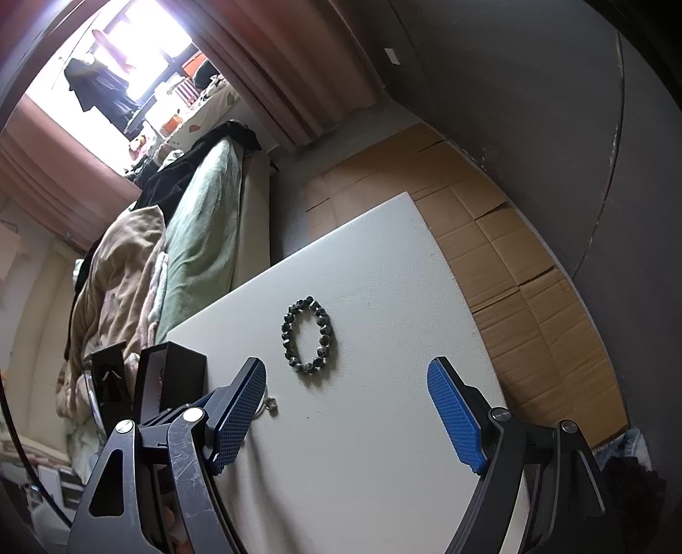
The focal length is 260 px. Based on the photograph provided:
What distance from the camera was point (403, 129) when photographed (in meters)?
1.055

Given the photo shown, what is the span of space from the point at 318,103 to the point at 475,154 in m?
0.946

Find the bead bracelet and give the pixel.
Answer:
(308, 336)

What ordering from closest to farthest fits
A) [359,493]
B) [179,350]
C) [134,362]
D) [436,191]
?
[359,493], [179,350], [134,362], [436,191]

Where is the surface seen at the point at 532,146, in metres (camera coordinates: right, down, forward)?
(0.411, -0.321, 0.397)

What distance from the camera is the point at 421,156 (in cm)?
91.3

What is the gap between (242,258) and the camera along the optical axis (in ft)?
2.409

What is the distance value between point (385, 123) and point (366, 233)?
4.040 feet

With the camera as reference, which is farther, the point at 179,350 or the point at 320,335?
the point at 179,350

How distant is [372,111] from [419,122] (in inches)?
15.65

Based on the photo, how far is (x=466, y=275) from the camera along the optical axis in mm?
634

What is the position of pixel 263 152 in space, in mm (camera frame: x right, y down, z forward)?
(-457, -792, 1276)

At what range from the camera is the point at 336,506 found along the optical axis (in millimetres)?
152

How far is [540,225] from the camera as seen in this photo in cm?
53.8

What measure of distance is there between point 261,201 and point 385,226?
3.050 ft

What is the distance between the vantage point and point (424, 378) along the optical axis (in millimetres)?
168

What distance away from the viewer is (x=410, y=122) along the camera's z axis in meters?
1.057

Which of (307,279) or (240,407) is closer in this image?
(240,407)
